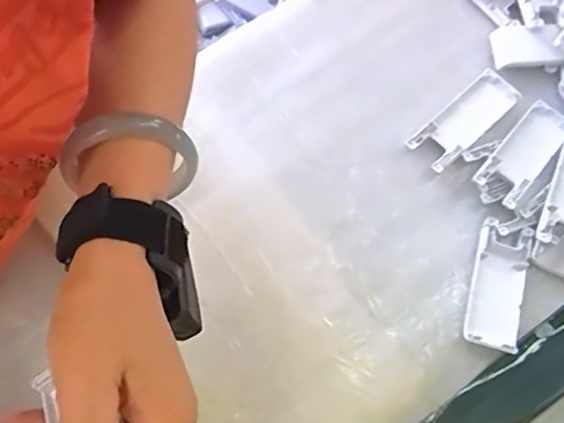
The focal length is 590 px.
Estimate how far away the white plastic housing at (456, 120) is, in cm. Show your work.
Endpoints: (431, 167), (517, 90)
True span ≈ 10.1 cm
Span in the image = √((517 − 431)² + (167 − 90)²) = 115 px
Depth = focal length × true span / span in the image = 590 × 10.1 / 115 = 51.8 cm
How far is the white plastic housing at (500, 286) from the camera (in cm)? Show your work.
Endpoints: (496, 218), (477, 344)
True span ≈ 10.1 cm
Span in the image = √((496 − 477)² + (344 − 218)²) = 127 px
Depth = focal length × true span / span in the image = 590 × 10.1 / 127 = 46.9 cm
